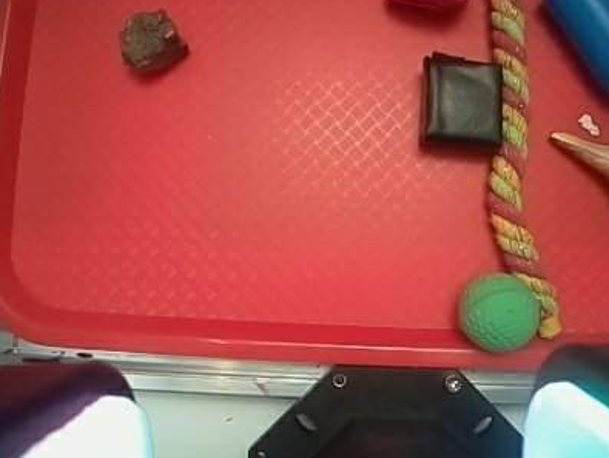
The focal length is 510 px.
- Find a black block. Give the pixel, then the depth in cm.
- (463,104), 27.1cm
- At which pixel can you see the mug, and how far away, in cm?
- I don't see the mug anywhere in the frame.
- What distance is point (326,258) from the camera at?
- around 29.3cm
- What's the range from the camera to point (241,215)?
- around 29.6cm
